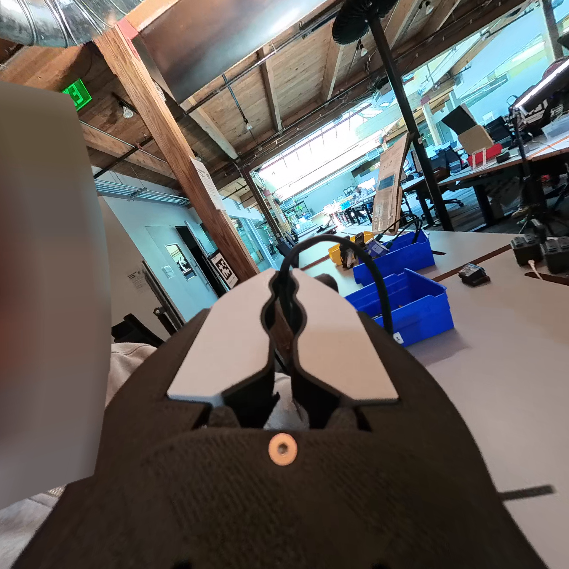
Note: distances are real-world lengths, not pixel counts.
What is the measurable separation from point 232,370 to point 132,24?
2.757 m

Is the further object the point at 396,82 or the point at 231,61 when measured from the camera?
the point at 231,61

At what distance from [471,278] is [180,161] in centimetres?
195.9

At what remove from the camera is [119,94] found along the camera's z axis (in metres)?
2.868

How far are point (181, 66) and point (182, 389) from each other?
2.563 meters

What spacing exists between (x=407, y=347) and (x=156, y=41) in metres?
2.657

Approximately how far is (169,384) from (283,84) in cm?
571.1

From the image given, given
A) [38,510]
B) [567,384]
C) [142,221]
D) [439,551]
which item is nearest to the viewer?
[439,551]

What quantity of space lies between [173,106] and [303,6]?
2456mm

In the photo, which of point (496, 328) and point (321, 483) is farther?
point (496, 328)

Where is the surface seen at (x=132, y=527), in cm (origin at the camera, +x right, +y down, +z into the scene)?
(-2.6, 4.1, 4.0)

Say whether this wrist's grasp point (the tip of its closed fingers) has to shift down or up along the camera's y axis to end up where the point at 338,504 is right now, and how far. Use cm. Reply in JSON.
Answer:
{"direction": "down", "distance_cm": 4.7}

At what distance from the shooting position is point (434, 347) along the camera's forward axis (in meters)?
0.508

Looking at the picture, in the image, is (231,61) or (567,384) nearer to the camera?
(567,384)

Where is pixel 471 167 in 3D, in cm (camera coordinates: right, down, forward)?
(201.8, -126.1, 257.4)

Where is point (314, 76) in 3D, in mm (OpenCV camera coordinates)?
(581, -4064, 4653)

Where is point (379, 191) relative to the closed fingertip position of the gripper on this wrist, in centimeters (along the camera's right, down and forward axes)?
(53.9, -52.0, 121.2)

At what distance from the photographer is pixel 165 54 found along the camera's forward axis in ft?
5.962

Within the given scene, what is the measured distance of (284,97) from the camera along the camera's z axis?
4.832m

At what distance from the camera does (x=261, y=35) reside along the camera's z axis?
175.0cm

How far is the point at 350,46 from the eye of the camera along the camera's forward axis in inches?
173.33

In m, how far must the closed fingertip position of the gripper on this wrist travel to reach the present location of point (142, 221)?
5.017

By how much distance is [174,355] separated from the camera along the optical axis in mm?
75

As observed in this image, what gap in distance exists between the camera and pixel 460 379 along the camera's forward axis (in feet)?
1.349

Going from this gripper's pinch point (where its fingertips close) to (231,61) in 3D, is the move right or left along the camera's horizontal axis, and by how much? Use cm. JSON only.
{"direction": "left", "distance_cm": 39.7}

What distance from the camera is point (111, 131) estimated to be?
10.987 feet

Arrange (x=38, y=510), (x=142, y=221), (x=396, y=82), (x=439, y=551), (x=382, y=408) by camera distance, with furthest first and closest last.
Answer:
(x=142, y=221)
(x=396, y=82)
(x=38, y=510)
(x=382, y=408)
(x=439, y=551)
